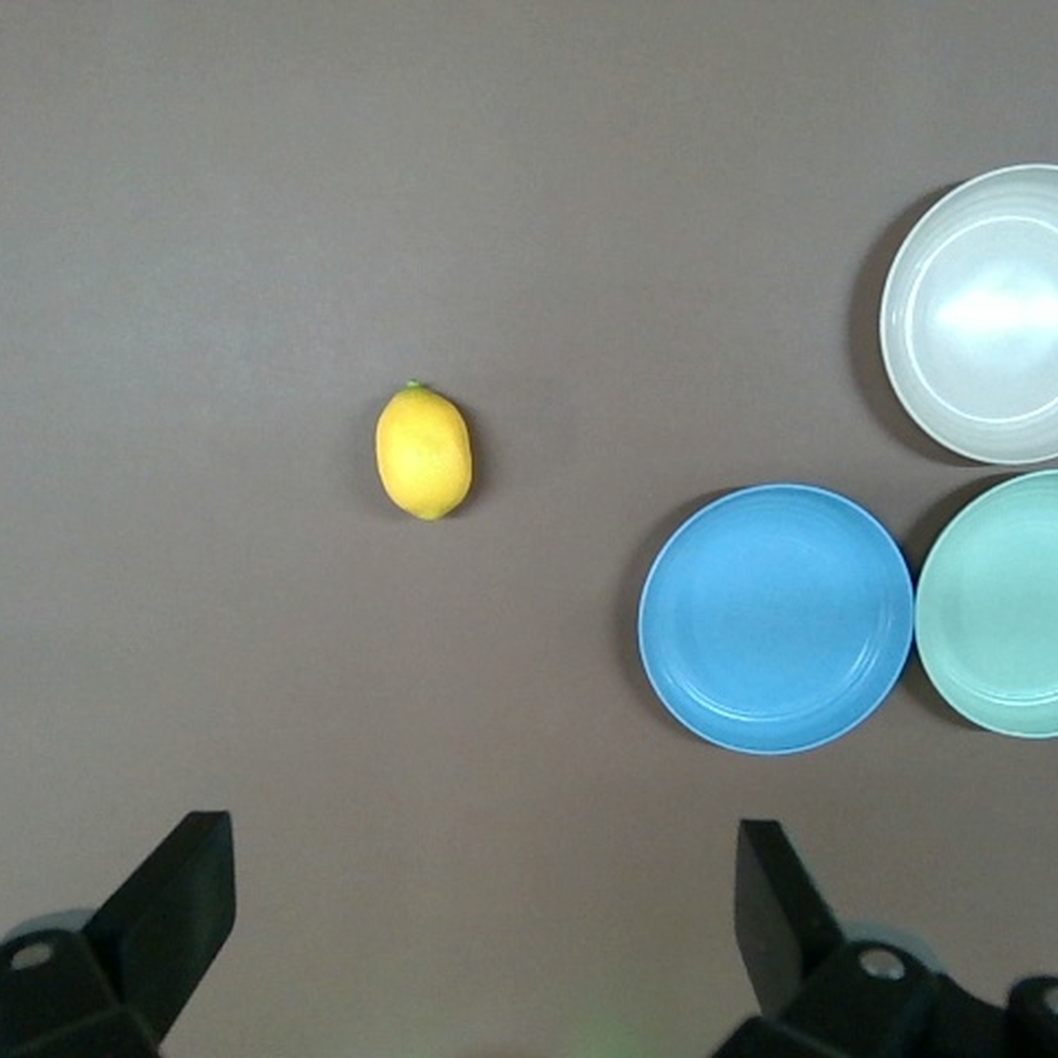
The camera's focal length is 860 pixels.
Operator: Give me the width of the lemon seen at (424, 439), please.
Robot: About 2.4 inches
